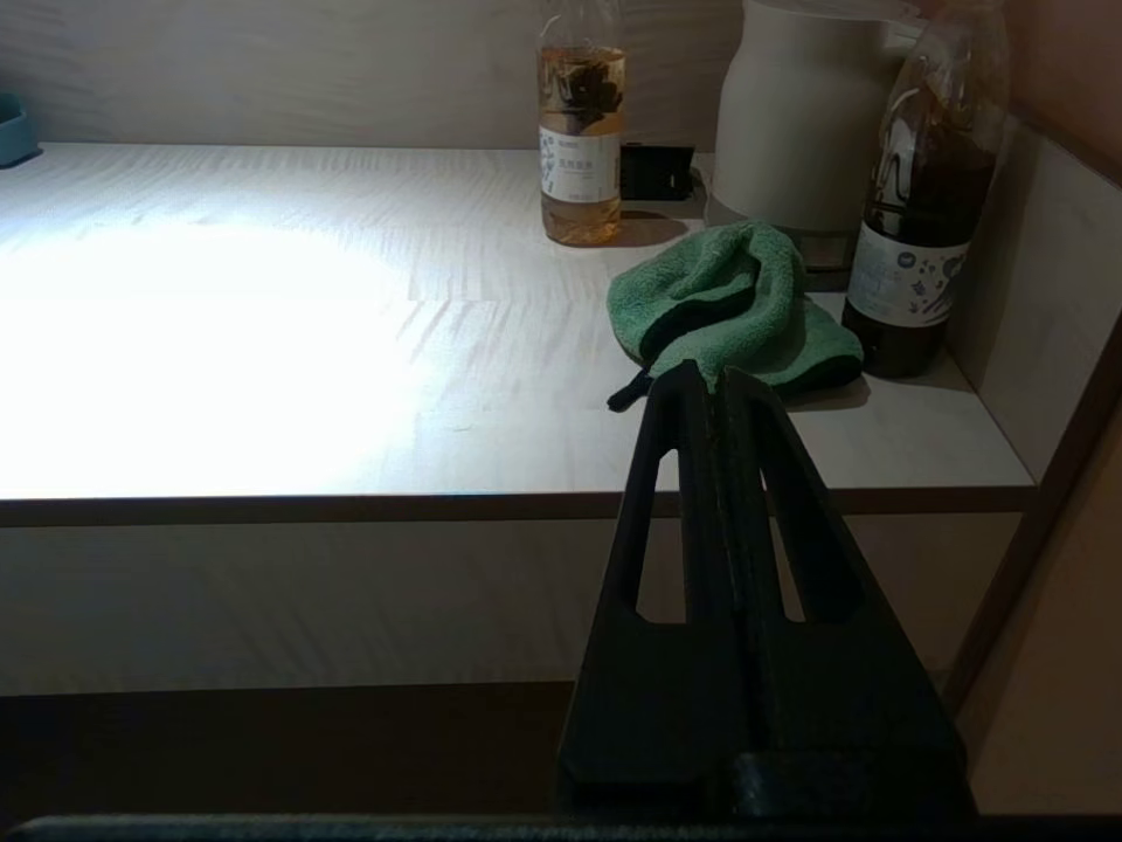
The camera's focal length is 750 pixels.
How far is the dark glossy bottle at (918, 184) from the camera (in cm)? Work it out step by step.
True span: about 6.1 cm
Edge pixels: (875, 172), (985, 203)
Apparent span = sqrt((985 - 875)^2 + (203 - 172)^2) = 114 px
Distance from the camera = focal length * true span / apparent span = 750 * 6.1 / 114 = 40.1 cm
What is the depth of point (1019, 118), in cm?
41.1
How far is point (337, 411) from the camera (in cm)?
43.4
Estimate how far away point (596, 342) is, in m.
0.502
